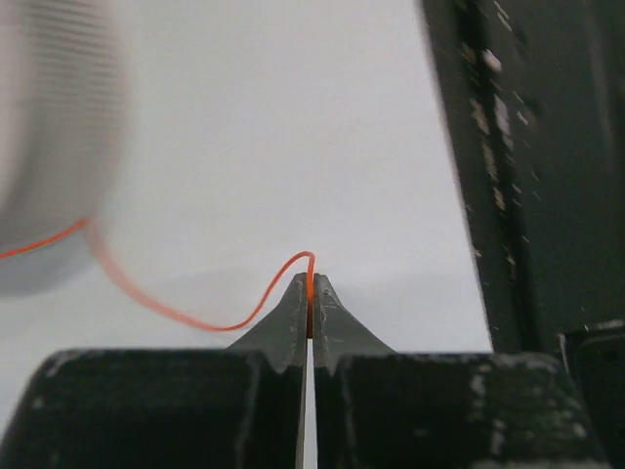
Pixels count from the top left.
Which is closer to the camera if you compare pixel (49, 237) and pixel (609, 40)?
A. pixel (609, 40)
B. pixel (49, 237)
A
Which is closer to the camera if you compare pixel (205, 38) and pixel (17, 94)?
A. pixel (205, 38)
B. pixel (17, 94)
B
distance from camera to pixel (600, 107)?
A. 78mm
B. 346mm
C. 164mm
C
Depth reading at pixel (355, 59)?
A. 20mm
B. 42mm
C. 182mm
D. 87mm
C
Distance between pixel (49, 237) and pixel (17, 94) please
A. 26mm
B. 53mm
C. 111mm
C
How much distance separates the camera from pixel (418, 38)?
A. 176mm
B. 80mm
A
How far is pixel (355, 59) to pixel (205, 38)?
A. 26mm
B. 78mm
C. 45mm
B
